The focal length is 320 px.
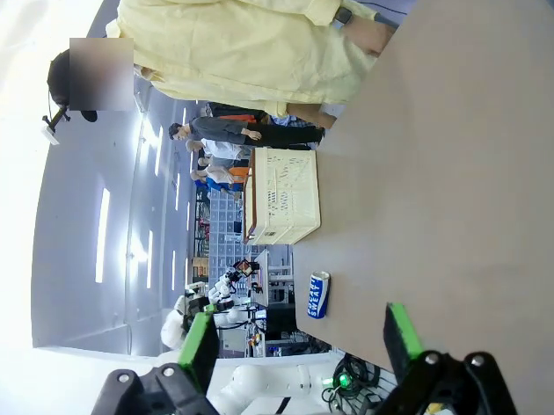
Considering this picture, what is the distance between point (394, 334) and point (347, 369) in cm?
91.4

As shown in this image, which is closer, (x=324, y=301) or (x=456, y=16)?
(x=456, y=16)

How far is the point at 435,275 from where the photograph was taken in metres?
0.456

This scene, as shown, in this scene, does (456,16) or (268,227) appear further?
(268,227)

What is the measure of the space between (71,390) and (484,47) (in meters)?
1.786

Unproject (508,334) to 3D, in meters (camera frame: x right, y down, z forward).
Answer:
(0.267, 0.143, 0.277)

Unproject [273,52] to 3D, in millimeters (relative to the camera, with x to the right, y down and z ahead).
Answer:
(-8, -375, 714)

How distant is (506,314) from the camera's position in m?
0.289

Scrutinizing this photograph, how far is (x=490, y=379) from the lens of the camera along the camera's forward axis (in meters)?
0.072

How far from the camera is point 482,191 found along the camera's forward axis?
0.351m

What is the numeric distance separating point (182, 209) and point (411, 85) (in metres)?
5.014

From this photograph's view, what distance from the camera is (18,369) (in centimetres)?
109.8

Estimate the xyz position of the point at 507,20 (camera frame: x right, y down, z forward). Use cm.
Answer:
(27.3, -22.2, 25.6)

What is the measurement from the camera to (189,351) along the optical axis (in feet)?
0.346

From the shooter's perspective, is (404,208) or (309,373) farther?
(309,373)

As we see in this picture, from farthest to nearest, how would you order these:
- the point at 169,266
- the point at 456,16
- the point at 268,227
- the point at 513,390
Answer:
the point at 169,266 → the point at 268,227 → the point at 456,16 → the point at 513,390

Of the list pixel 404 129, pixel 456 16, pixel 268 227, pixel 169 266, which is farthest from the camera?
pixel 169 266

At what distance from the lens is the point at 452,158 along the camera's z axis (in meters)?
0.418

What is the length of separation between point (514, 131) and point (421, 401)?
1.118ft

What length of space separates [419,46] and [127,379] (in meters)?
0.604

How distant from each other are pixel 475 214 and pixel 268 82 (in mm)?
602

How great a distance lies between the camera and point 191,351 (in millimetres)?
105

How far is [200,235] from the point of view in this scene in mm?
5147
